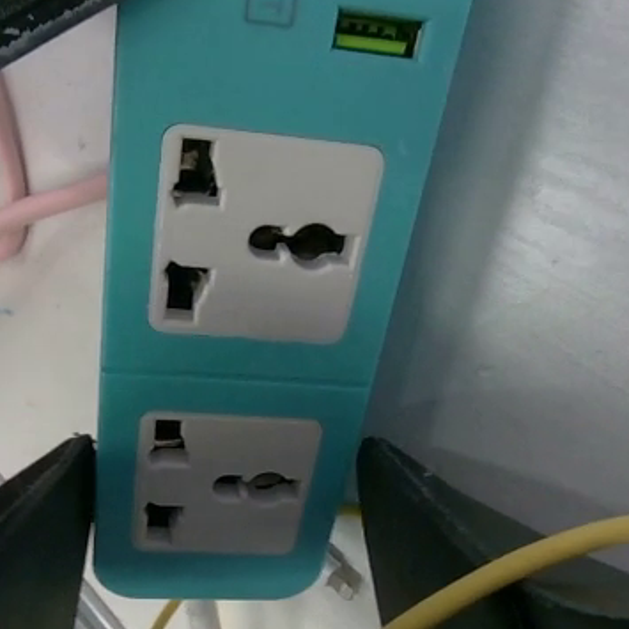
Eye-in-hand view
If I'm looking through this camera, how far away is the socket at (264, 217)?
~109 millimeters.
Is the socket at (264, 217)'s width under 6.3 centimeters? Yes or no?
Yes.
